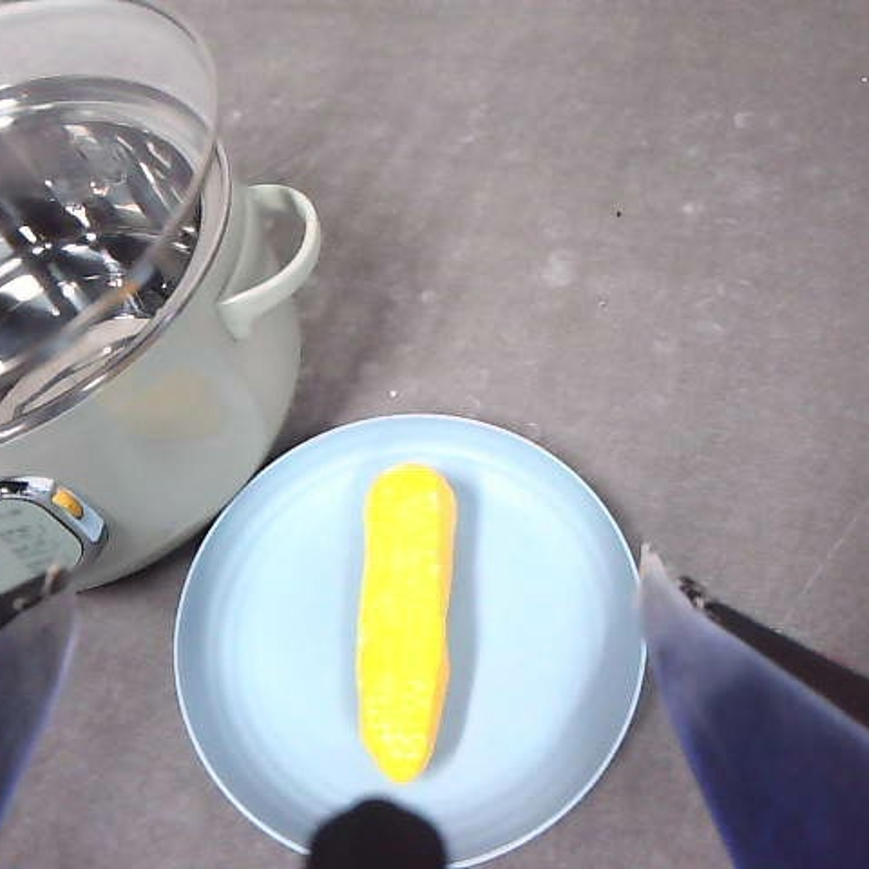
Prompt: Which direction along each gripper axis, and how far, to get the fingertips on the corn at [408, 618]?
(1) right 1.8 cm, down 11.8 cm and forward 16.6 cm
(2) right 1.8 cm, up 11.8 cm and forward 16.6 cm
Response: 1

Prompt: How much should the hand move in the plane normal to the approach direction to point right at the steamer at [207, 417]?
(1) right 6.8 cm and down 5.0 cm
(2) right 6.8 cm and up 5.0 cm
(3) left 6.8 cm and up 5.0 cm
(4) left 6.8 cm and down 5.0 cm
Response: 4

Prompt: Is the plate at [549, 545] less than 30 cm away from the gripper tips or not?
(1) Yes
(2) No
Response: 1

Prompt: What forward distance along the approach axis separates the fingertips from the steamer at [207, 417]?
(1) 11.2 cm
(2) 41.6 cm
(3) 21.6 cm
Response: 3

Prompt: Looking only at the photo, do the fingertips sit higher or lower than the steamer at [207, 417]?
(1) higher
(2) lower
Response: 2

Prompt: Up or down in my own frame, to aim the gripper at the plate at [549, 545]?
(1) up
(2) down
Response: 2

